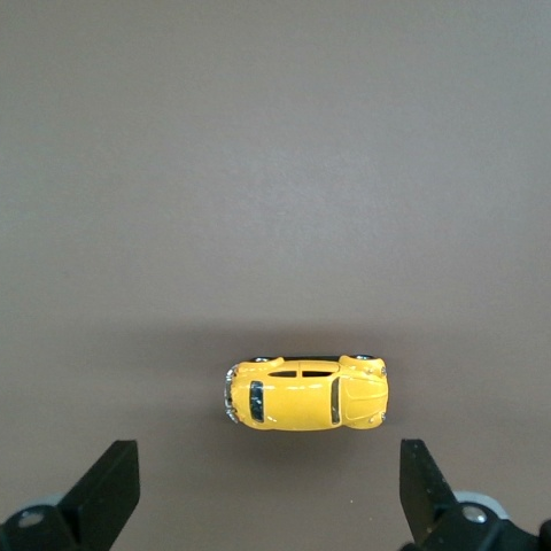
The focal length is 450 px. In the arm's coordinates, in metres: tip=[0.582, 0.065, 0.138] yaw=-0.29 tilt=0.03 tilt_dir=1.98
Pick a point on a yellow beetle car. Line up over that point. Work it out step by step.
Yellow beetle car: pixel (309, 393)
Spot straight below the gripper: (287, 361)
Offset right in the picture ≈ 0.014 m
Offset up in the picture ≈ -0.016 m
Picture right, in the arm's axes = (cos(yaw), sin(yaw)) = (cos(-0.29), sin(-0.29)) = (0.958, -0.286)
Picture up, in the arm's axes = (-sin(yaw), cos(yaw)) = (0.286, 0.958)
Move = offset right · picture right + offset up · picture up = 0.014 · (0.958, -0.286) + (-0.016) · (0.286, 0.958) = (0.009, -0.019) m
Goal = tip + move = (0.582, 0.065) + (0.009, -0.019) = (0.591, 0.046) m
Distance to move = √(0.009² + (-0.019)²) = 0.021 m
Lined up to begin with (within 0.02 m)? 0.021 ≥ 0.02, so no
